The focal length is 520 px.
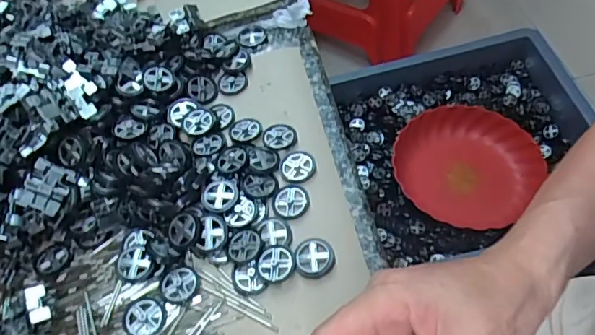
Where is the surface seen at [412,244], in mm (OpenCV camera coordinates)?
(179, 120, 808)

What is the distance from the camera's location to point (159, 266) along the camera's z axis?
1.177 feet

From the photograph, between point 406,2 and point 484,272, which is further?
point 406,2

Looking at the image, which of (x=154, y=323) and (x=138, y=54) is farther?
(x=138, y=54)

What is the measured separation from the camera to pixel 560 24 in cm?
161.5

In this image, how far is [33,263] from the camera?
1.249 feet

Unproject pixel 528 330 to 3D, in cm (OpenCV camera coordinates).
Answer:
(10.5, 7.4, 23.7)

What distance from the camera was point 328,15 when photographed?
1.308 meters

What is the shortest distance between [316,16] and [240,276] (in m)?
1.077

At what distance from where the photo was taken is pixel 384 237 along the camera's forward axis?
80.9cm

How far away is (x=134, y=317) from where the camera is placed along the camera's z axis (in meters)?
0.343

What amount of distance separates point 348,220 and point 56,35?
11.90 inches

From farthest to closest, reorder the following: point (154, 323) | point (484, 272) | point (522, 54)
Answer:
point (522, 54), point (154, 323), point (484, 272)

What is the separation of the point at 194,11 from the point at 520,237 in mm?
350

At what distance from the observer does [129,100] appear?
0.433 metres

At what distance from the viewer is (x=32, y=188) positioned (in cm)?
38.0

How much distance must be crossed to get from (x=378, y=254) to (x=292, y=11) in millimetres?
251

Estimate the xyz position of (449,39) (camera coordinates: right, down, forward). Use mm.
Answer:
(447, -377, 1524)

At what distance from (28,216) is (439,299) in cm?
29.6

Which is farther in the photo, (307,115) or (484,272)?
(307,115)

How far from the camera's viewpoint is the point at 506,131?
906 mm

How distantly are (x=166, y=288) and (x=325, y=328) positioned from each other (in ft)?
0.520

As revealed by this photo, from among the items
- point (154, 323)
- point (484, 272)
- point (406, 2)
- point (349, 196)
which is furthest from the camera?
point (406, 2)
